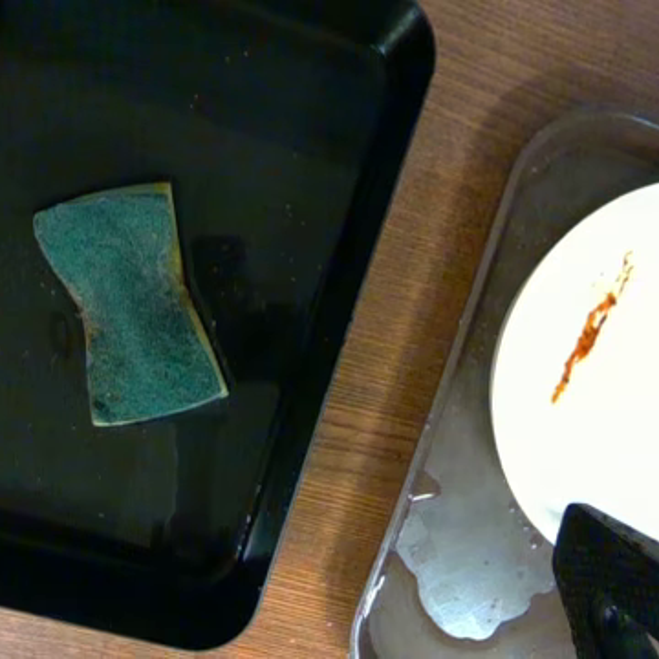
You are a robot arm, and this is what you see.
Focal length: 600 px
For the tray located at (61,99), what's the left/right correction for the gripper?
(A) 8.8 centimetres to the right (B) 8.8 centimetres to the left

B

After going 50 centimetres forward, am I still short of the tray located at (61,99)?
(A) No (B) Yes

A

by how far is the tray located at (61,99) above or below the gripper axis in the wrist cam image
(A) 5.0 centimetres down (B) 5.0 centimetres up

B

